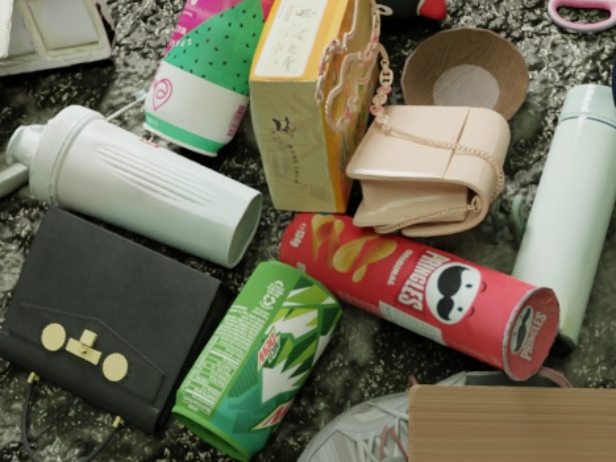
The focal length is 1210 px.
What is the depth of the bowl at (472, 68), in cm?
111.7
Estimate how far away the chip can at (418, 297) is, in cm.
96.6
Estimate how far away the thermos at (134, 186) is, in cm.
108.1
